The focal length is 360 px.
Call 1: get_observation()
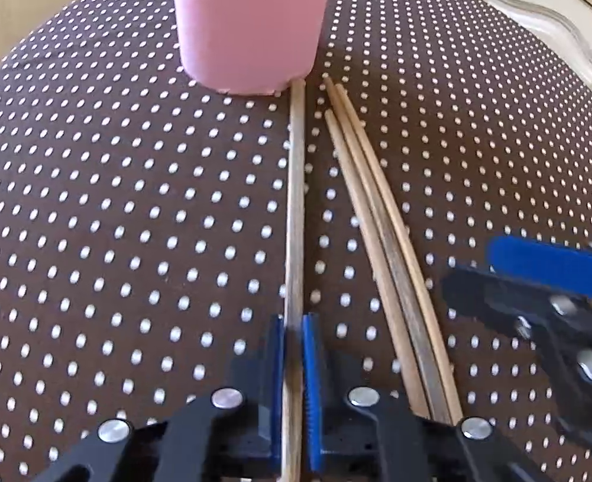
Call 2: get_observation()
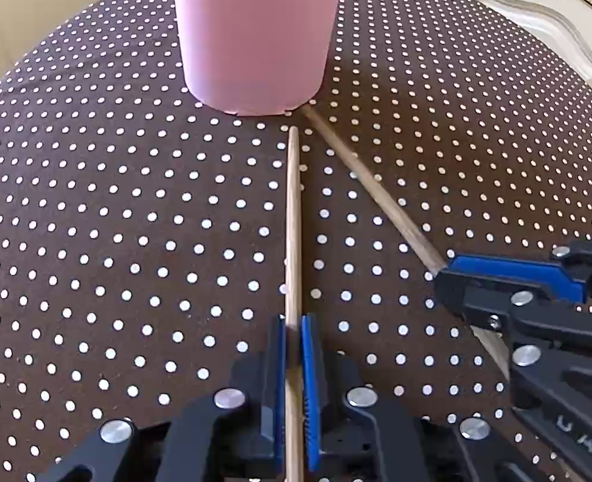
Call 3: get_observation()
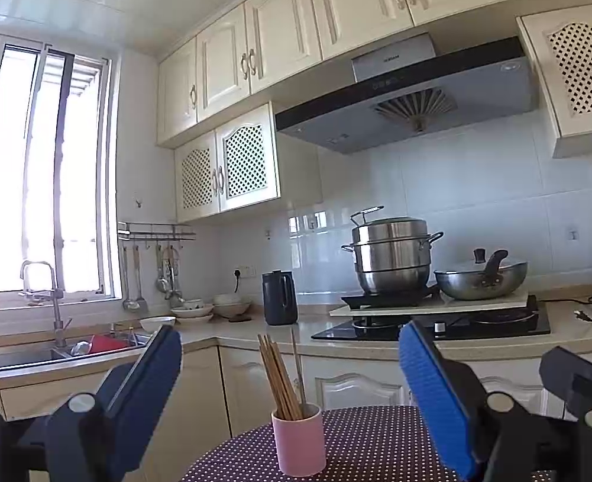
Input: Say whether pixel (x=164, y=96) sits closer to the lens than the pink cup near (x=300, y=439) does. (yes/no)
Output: no
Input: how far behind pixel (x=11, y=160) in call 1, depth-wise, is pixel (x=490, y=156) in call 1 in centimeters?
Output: 4.0 cm
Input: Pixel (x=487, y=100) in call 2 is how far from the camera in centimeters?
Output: 21.1 cm
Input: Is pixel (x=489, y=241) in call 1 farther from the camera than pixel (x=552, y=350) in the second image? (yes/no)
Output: yes
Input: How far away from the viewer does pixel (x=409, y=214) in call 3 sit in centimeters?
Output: 149.4 cm
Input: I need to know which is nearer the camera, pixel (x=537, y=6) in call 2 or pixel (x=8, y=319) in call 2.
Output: pixel (x=8, y=319) in call 2
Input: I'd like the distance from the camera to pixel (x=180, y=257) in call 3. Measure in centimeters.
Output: 194.2 cm
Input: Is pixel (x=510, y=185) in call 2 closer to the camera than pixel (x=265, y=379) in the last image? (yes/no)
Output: yes
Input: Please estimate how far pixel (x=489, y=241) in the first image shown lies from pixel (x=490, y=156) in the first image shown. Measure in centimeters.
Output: 6.0 cm
